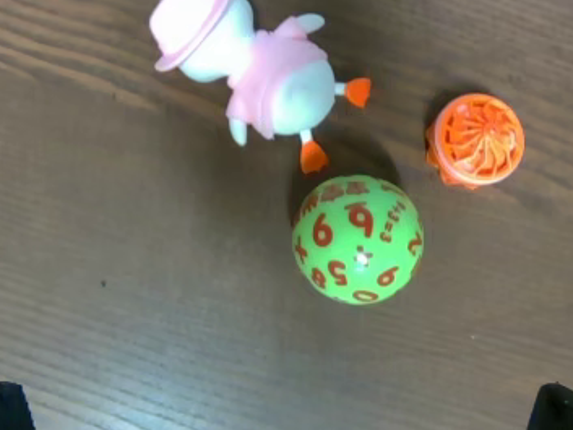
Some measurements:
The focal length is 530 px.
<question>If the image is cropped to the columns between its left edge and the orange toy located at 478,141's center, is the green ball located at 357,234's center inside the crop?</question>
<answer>yes</answer>
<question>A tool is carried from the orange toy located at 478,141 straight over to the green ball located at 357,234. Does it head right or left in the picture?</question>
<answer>left</answer>
